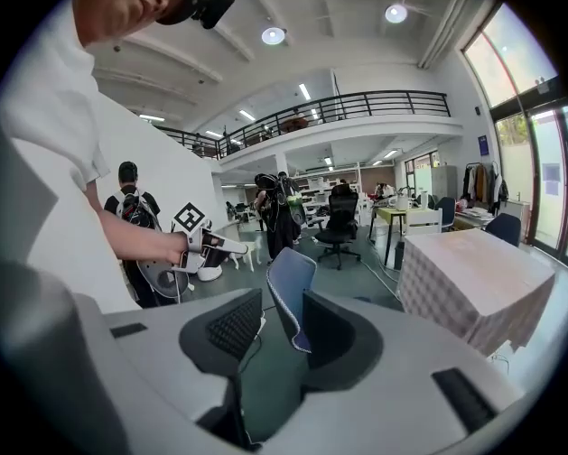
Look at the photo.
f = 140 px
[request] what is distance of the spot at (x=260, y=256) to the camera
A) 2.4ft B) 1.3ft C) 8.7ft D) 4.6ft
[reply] C
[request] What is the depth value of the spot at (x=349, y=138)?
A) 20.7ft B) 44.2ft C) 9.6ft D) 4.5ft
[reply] C
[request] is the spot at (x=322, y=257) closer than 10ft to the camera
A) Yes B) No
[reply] A
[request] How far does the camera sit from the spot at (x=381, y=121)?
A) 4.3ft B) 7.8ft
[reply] B
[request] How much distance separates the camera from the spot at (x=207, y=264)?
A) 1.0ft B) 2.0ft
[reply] A
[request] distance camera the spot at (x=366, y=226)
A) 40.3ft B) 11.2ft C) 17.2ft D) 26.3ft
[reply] B
